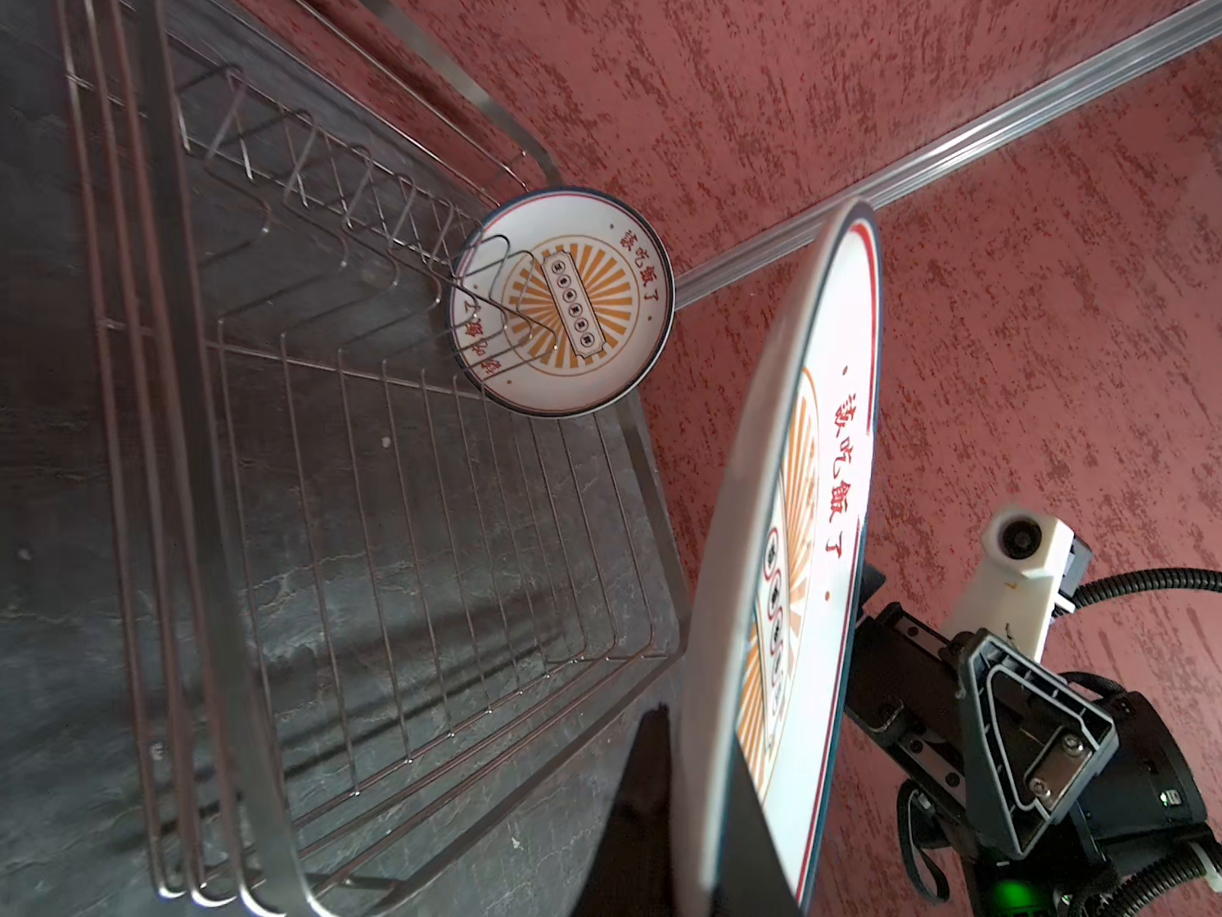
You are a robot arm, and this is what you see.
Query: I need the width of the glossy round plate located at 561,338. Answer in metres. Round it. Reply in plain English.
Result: The true width of the glossy round plate located at 561,338 is 0.18 m.
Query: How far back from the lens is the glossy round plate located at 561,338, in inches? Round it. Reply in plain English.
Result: The range from the camera to the glossy round plate located at 561,338 is 17 in.
